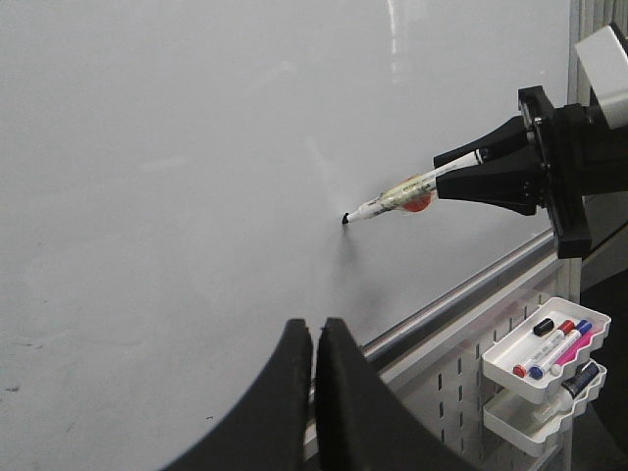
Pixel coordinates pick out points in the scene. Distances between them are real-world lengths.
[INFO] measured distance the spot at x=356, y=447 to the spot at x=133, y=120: 11in.
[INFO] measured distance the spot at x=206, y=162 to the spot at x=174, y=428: 8in.
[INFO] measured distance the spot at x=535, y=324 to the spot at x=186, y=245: 23in.
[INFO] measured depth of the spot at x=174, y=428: 14in.
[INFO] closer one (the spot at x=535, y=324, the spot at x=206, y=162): The spot at x=206, y=162.
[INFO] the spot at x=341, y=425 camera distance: 3in.
